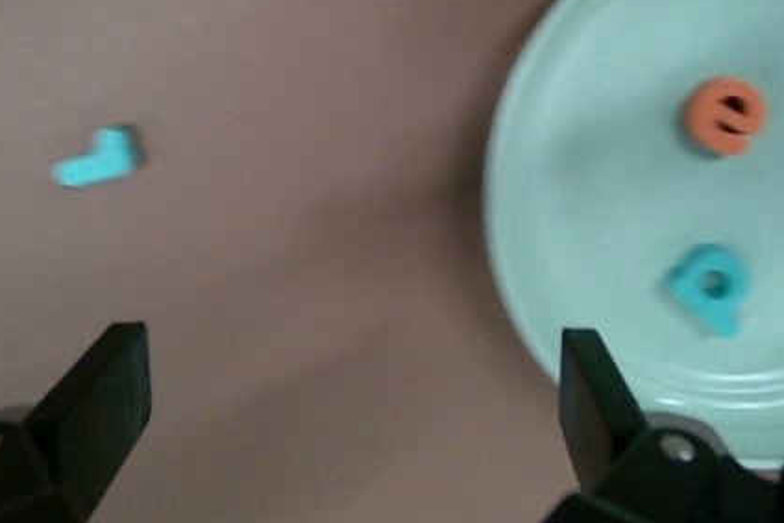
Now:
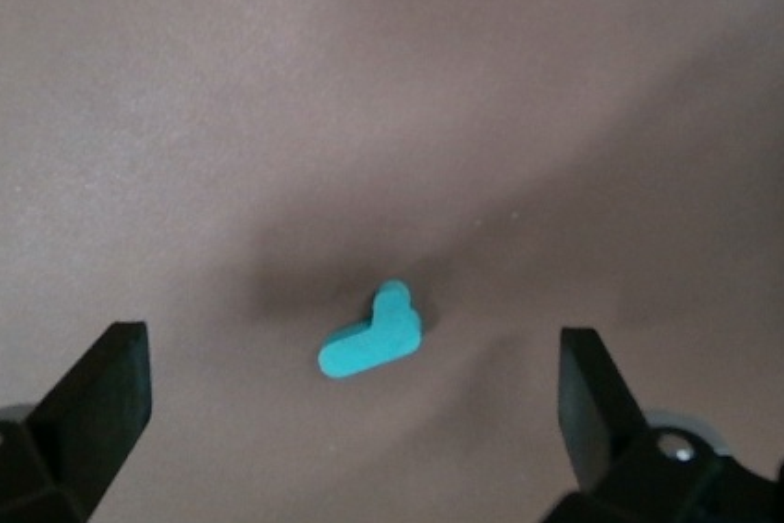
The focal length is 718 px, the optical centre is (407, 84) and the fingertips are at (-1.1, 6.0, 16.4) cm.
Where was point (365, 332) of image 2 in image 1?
[88, 157]
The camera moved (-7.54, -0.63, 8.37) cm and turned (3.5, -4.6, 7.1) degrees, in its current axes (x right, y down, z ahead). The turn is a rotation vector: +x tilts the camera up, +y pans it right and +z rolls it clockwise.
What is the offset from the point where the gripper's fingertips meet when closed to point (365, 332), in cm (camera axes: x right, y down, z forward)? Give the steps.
Same point in image 1: (88, 157)
Lens distortion: small
With the camera's turn undone = (88, 157) rotated by (-3.5, 4.6, -7.1) degrees = (166, 233)
Disparity in x = 166 - 365 = -199 px
Pixels from centre = 166 - 407 = -241 px
Depth = (focal length · move right - pixels from centre · move ahead) / disparity = (718 · (-7.54) - (-241) · 8.37) / (-199) = (-5413.72 - (-2017.17)) / (-199) = -3396.55 / (-199) = 17.1 cm
Right of the camera = (x - centre x) · depth / focal length = (365 - 407) · 17.1 / 718 = -1.0 cm
Down from the camera = (y - centre y) · depth / focal length = (332 - 84) · 17.1 / 718 = 5.9 cm
Offset = (right, down, depth) - fingertips = (-1.0, 5.9, 17.1) - (-1.1, 6.0, 16.4) = (0.1, -0.1, 0.7) cm
Would the fingertips close on that exact spot? maybe
